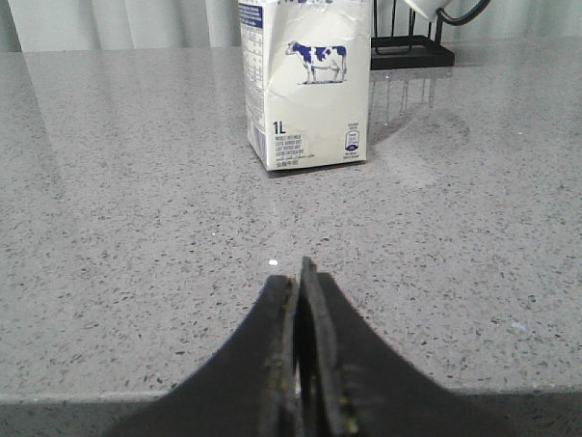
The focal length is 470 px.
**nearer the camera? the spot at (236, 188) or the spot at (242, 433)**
spot at (242, 433)

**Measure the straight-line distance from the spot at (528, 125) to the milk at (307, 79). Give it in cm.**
21.2

